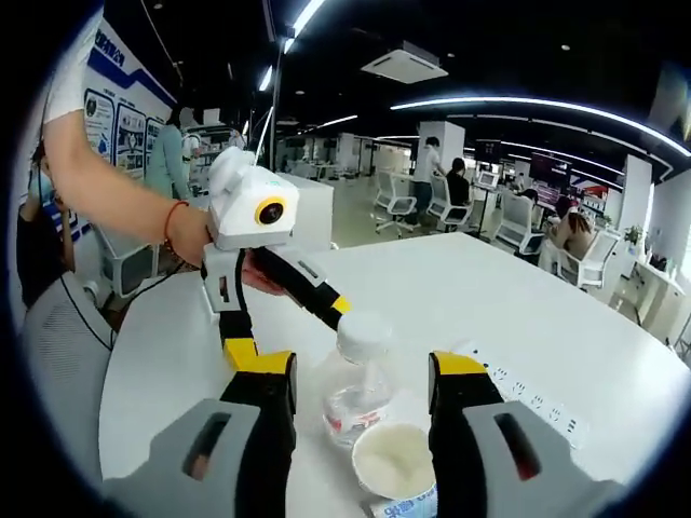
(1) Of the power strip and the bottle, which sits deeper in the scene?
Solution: The power strip.
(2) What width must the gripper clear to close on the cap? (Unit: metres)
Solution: 0.030 metres.
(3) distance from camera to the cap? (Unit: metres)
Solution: 0.125 metres.
